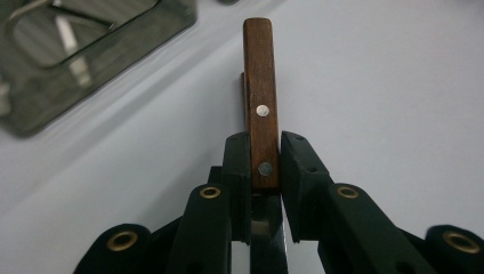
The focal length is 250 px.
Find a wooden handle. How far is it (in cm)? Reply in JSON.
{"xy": [259, 74], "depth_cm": 9.8}
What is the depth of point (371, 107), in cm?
17.6
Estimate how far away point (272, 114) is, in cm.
9.1
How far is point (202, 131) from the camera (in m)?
0.157
